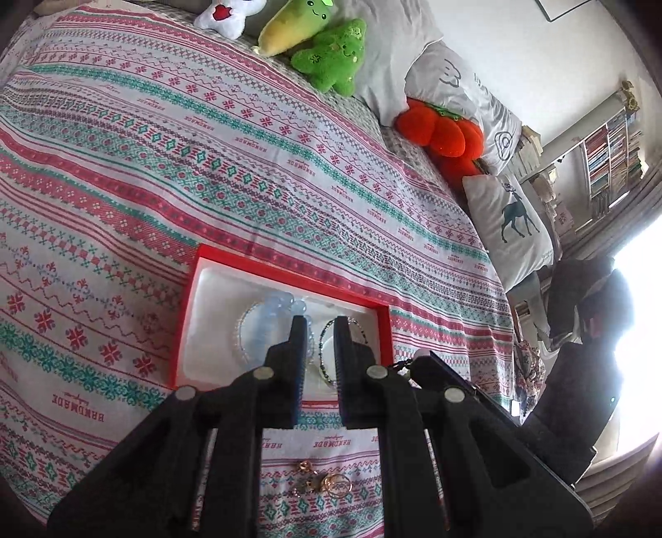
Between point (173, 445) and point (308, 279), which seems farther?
point (308, 279)

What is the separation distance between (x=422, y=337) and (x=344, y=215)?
8.11 inches

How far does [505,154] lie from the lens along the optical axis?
32.44 inches

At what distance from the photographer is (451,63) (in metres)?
0.602

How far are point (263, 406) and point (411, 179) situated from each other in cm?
48.2

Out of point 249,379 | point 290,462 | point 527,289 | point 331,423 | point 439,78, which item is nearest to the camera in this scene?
point 249,379

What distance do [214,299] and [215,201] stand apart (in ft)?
0.335

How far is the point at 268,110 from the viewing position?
29.4 centimetres

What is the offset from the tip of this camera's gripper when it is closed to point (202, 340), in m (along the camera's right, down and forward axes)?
(-0.072, 0.014, 0.009)

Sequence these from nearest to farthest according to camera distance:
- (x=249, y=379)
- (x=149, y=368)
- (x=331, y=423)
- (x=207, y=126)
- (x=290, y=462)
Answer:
(x=249, y=379) → (x=149, y=368) → (x=290, y=462) → (x=331, y=423) → (x=207, y=126)

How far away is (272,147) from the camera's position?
11.35 inches

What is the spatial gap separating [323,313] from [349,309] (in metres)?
0.028

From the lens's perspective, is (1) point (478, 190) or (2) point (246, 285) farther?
(1) point (478, 190)

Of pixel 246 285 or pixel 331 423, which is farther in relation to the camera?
pixel 331 423

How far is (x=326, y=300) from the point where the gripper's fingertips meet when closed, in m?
0.080

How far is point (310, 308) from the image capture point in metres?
0.201

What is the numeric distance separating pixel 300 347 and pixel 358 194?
307mm

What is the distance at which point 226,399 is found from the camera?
67 millimetres

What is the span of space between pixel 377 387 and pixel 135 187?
0.714 feet

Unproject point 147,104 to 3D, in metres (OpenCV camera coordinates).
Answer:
(-0.200, -0.181, 0.201)

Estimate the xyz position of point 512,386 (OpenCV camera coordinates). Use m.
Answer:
(0.438, 0.286, 0.402)

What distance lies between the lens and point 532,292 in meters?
0.679

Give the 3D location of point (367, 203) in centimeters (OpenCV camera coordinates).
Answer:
(7.1, -8.6, 37.2)

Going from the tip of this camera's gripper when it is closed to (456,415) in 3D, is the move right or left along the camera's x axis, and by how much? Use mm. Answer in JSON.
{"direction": "right", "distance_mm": 40}

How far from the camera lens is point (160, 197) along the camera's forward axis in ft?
0.576

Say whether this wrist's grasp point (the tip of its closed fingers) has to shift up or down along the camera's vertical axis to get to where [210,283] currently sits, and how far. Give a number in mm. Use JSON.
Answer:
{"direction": "up", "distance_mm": 20}

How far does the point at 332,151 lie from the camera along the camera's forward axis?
1.132 feet
